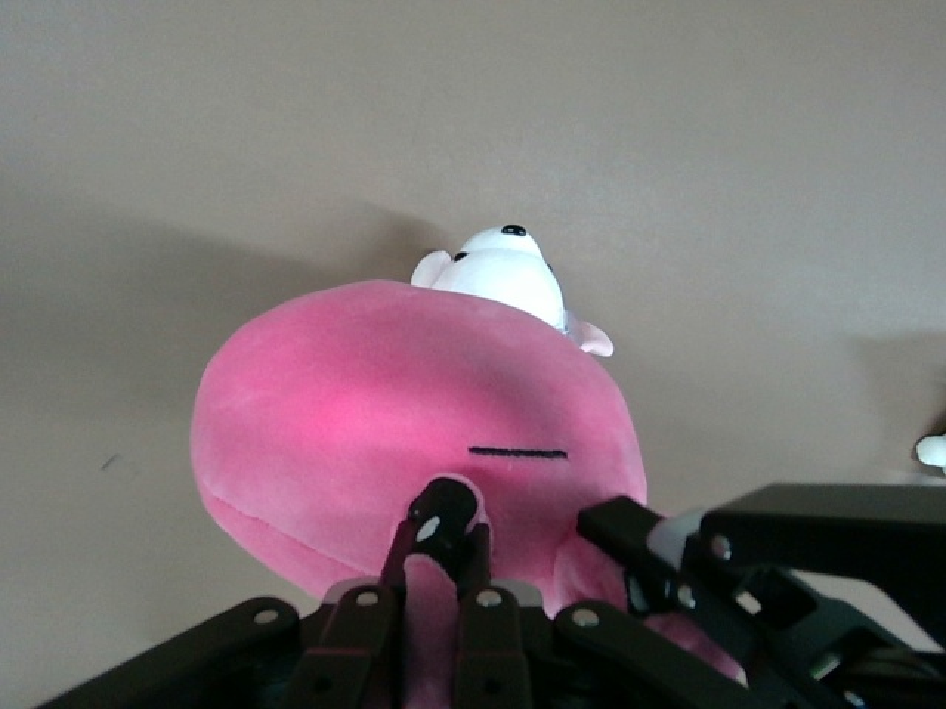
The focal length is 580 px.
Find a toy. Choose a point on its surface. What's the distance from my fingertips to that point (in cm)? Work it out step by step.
Where the fingertips would meet: pixel (441, 577), depth: about 16.4 cm
Toy: pixel (401, 429), depth: about 18.8 cm
Forward = object depth - fingertip depth = 18.8 - 16.4 = 2.4 cm
Right of the fingertips: about -1.5 cm
Down from the fingertips: about -4.0 cm
Distance = sqrt(forward^2 + right^2 + down^2) = sqrt(2.4^2 + (-1.5)^2 + (-4.0)^2) = 4.9 cm
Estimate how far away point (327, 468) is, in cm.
18.8
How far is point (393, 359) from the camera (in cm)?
19.6
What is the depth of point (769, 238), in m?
0.587
